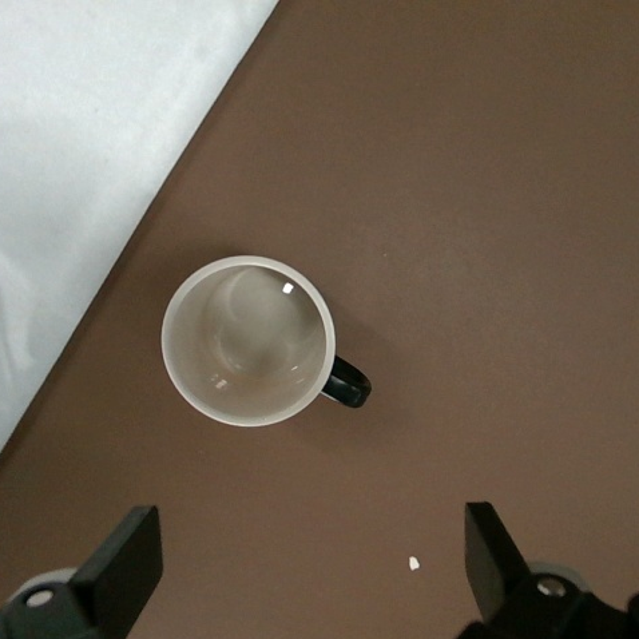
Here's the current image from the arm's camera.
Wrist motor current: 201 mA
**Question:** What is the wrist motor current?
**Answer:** 201 mA

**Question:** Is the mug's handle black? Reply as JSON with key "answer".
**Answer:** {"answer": "yes"}

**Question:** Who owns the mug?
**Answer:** I can't tell from the photo who owns it.

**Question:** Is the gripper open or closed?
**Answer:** The gripper is open, with its fingers wide apart.

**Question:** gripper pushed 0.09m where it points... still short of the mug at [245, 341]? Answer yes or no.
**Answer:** yes

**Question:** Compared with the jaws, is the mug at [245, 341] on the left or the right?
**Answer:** left

